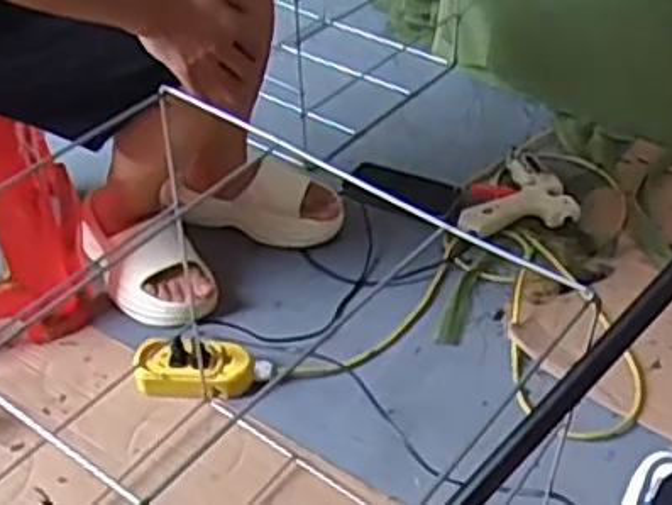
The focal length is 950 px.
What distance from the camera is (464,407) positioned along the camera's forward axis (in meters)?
1.05

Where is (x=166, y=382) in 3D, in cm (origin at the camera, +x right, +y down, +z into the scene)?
(-18.3, 14.1, 104.3)

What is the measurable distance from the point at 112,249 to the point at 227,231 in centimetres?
16.2

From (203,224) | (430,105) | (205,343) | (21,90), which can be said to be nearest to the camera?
(21,90)

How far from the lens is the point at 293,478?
0.96 meters

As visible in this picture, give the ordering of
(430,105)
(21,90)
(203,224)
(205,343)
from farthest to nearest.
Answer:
(430,105)
(203,224)
(205,343)
(21,90)

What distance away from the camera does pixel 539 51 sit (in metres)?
2.04

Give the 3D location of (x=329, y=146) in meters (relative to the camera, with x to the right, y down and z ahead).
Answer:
(-0.010, -0.158, 1.427)

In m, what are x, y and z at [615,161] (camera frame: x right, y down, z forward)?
(0.402, -0.131, 1.355)

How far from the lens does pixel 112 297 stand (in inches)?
45.84

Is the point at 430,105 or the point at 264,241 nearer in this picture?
the point at 264,241

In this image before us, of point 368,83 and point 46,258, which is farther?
point 368,83

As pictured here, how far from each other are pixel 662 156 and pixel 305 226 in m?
0.55

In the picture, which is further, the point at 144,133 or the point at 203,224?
the point at 203,224

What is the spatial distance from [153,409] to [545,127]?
2.412 feet

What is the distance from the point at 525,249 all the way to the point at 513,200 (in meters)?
0.08

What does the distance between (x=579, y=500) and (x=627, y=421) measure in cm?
11.5

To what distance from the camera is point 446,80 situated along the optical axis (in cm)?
151.5

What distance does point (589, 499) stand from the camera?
94.4 centimetres

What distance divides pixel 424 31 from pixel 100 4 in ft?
2.95

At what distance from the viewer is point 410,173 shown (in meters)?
1.35

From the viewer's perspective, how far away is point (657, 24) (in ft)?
6.33

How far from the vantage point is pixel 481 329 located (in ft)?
3.70
